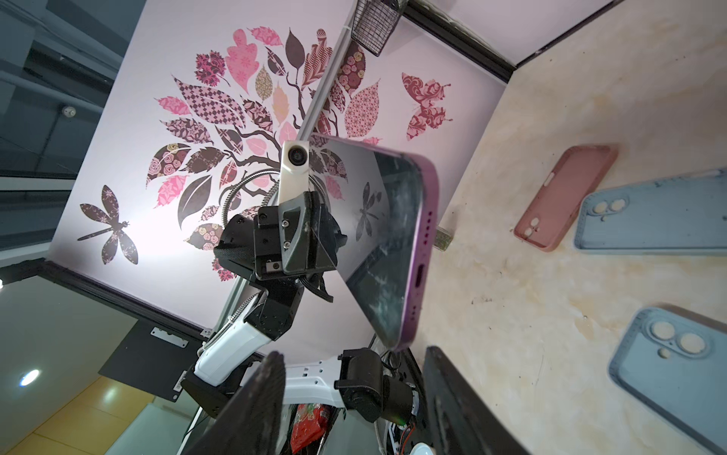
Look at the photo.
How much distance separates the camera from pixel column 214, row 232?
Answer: The depth is 72.3cm.
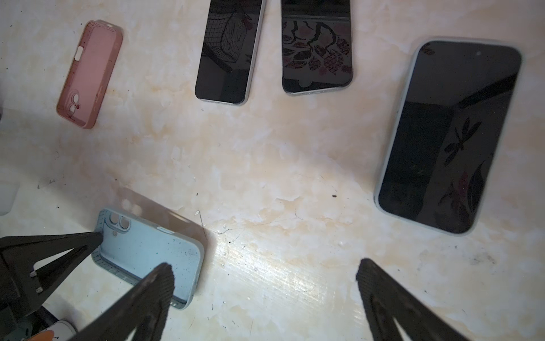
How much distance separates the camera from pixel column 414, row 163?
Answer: The depth is 16.6cm.
